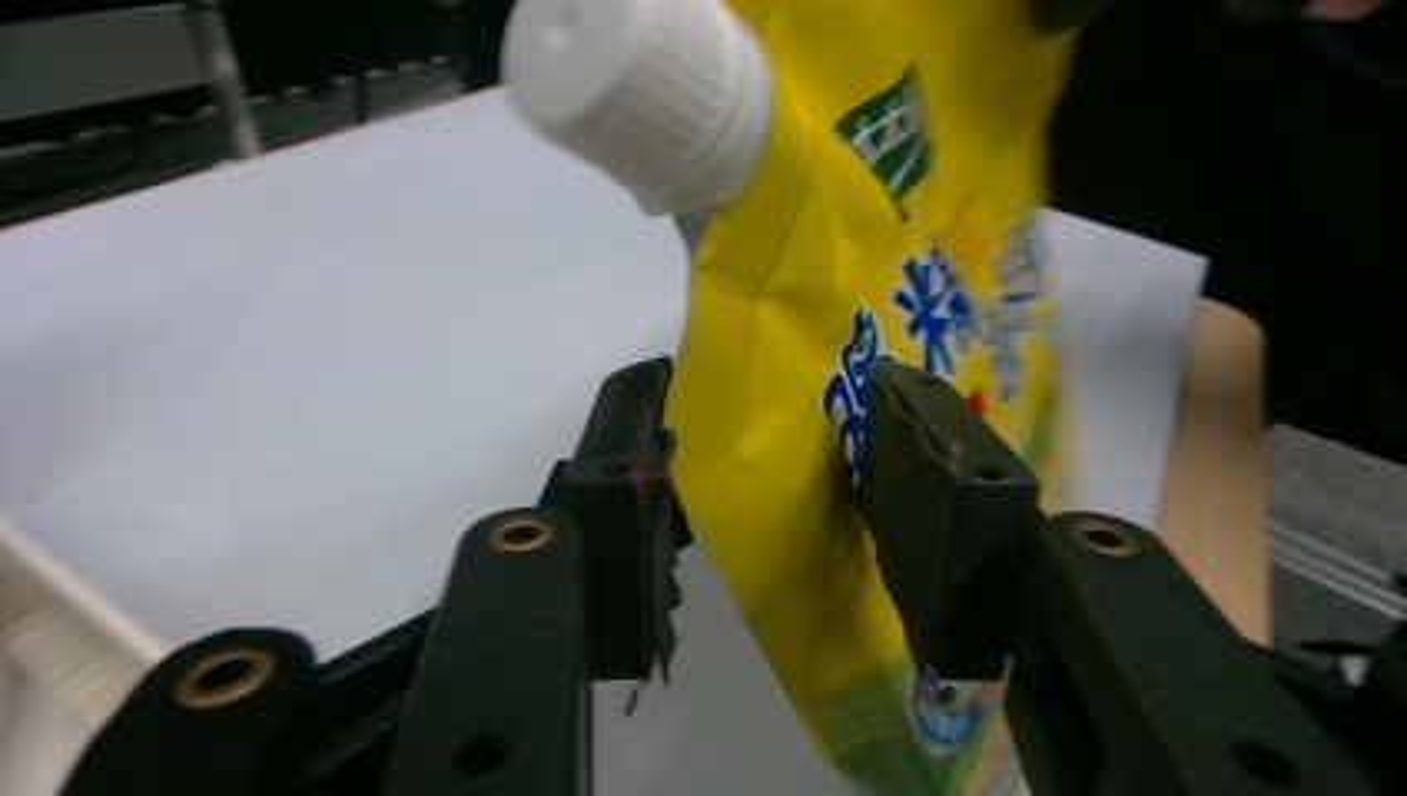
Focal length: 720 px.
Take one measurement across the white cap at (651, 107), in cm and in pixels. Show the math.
Physical size: about 2.9 cm
Endpoints: (519, 107), (768, 107)
Apparent size = 768 - 519 = 249 px
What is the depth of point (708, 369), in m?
0.08
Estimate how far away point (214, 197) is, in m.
0.38
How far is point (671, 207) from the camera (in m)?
0.09
